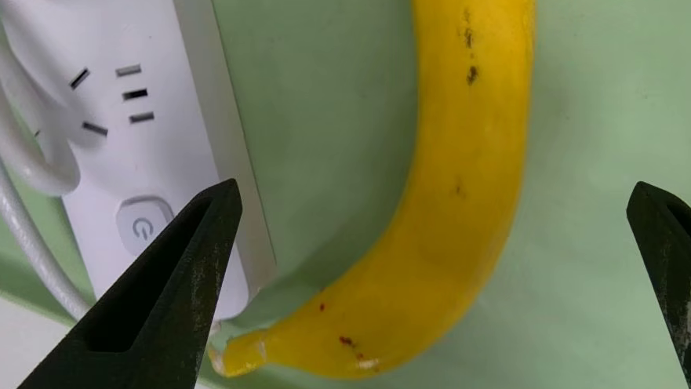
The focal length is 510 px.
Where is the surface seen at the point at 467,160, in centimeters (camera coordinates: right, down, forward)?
(3.2, -0.9, 13.0)

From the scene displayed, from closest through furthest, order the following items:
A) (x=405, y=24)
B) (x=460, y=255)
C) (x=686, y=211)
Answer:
(x=686, y=211) < (x=460, y=255) < (x=405, y=24)

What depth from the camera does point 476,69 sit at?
125mm

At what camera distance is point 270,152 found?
176 millimetres

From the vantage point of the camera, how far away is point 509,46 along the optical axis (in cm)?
12.4

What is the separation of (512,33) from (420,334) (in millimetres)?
86

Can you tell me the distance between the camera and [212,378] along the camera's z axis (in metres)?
0.189

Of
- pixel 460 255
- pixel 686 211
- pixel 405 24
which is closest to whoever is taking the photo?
pixel 686 211

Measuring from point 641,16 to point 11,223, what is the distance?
8.00 inches

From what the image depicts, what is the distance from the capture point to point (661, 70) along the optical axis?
0.154 m

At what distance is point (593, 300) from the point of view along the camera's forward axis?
17.2 cm

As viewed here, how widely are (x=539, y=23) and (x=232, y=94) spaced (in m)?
0.100

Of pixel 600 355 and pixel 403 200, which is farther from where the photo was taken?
pixel 600 355

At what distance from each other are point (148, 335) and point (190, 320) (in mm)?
13

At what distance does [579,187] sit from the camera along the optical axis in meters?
0.165

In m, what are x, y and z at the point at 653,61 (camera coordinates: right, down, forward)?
(0.097, -0.042, 0.154)

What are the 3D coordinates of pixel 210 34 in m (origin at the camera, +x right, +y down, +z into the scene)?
(-0.040, -0.048, 0.160)

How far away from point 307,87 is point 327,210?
0.042 meters

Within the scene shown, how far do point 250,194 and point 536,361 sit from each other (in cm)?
11.8

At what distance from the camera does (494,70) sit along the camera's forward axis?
4.90 inches

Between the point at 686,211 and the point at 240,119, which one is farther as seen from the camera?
the point at 240,119

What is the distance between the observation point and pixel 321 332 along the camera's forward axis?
0.154 metres

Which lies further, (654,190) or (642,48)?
(642,48)
